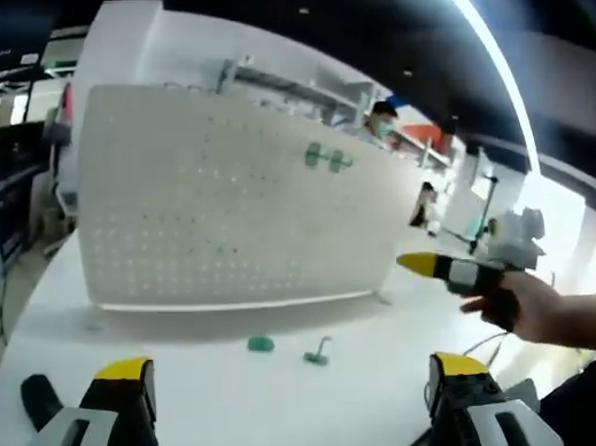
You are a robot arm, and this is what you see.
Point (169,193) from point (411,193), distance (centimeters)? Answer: Approximately 54.2 centimeters
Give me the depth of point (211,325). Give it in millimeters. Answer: Approximately 385 millimeters
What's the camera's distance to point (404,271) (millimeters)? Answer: Approximately 900 millimeters
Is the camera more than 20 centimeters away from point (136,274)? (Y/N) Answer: Y
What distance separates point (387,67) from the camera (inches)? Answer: Approximately 104.3 inches
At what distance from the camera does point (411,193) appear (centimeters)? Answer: Approximately 57.6 centimeters
